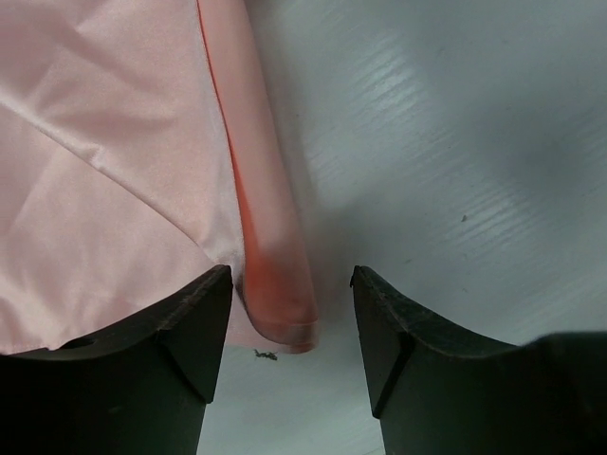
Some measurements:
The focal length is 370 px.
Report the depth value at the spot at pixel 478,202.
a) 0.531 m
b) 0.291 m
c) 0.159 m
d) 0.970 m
c
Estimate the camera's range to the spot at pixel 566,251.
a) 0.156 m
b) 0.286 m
a
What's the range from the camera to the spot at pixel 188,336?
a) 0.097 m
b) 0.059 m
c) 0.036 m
a
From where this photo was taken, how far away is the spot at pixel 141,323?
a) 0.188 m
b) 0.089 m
b
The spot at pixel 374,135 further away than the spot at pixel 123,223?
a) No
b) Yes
a
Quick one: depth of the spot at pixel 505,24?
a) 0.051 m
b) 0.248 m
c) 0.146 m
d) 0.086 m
c
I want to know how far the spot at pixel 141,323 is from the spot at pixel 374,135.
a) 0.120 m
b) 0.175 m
a
